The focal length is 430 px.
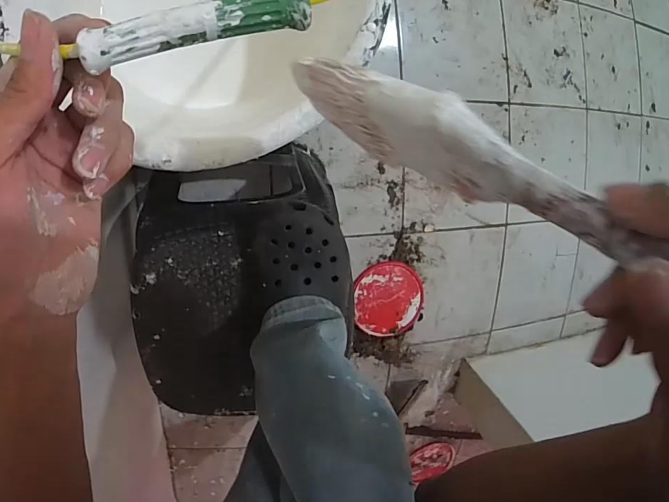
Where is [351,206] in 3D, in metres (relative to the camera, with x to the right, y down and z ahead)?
(0.038, -0.098, 0.976)

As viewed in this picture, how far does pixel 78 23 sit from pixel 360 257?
3.051 feet

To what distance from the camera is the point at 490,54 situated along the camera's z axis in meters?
0.97

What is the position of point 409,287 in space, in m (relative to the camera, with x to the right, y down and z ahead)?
(0.188, 0.090, 1.063)

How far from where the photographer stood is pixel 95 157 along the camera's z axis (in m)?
0.14

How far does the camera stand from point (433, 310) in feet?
3.71

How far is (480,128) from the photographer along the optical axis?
0.12 meters

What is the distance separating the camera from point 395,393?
1.19 meters

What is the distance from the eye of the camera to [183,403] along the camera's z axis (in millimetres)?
538

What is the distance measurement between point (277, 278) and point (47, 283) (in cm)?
32.6

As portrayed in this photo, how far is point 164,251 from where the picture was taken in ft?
1.55

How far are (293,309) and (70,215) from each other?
0.995 feet

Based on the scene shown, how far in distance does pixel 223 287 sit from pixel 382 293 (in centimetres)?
60.7

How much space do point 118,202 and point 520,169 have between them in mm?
800

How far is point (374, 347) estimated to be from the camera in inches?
42.80

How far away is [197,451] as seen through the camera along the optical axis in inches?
44.38

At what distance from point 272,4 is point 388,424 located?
0.933ft

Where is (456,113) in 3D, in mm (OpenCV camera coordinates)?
(38, -39, 123)
